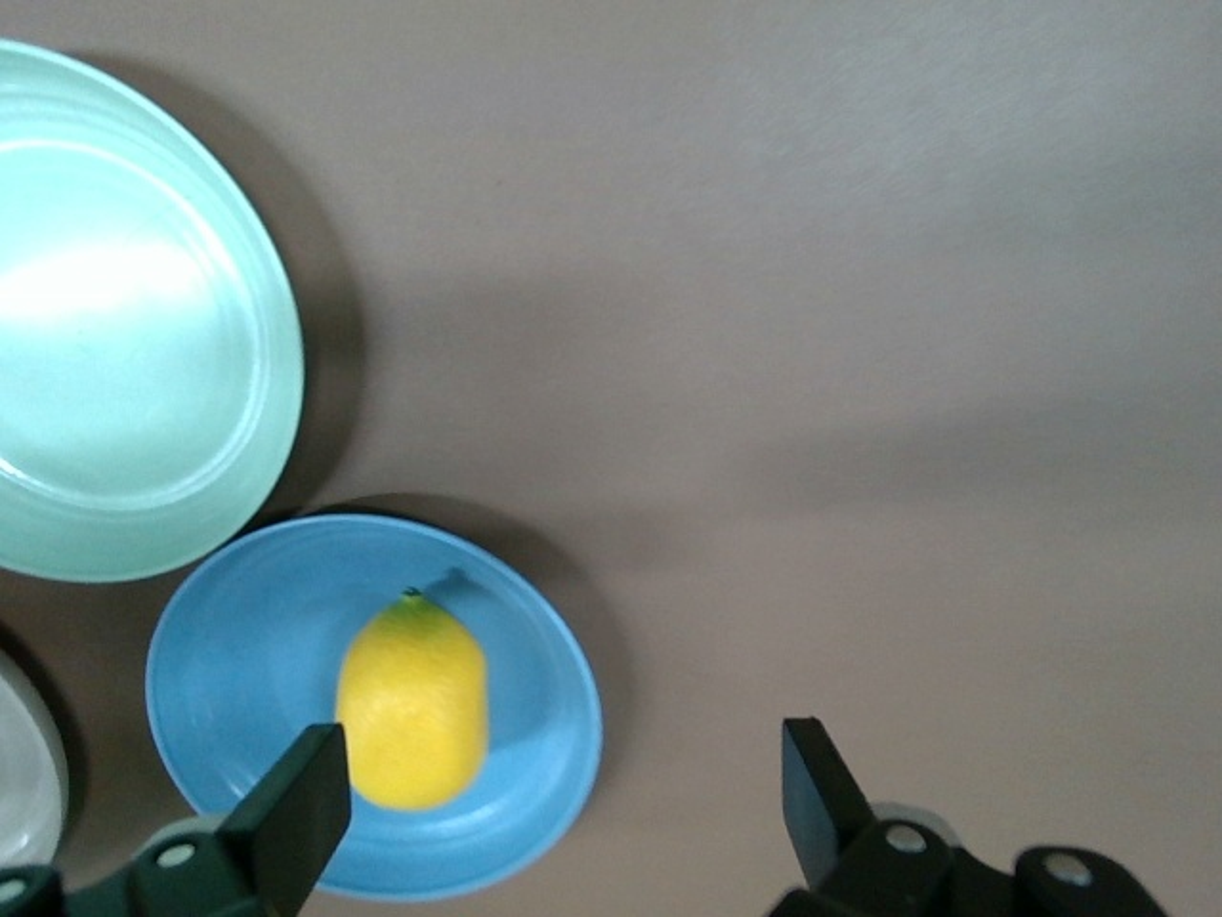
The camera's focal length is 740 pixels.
1. Could you tell me the width of the lemon at pixel (411,705)? Reply in plain English.
The physical width of the lemon at pixel (411,705) comes out to 58 mm.
2. Taking depth into account, what's the distance between the lemon at pixel (411,705) and the blue plate at pixel (230,650)? Reply in plain English.
The distance separating the lemon at pixel (411,705) and the blue plate at pixel (230,650) is roughly 102 mm.
3. Guess the length of the lemon at pixel (411,705). Reply in plain English.
At full length, the lemon at pixel (411,705) measures close to 84 mm.
4. The lemon at pixel (411,705) vs the blue plate at pixel (230,650), which is nearer the lens? Reply in plain English.
Of the two, the lemon at pixel (411,705) and the blue plate at pixel (230,650), the one nearest the camera is the lemon.
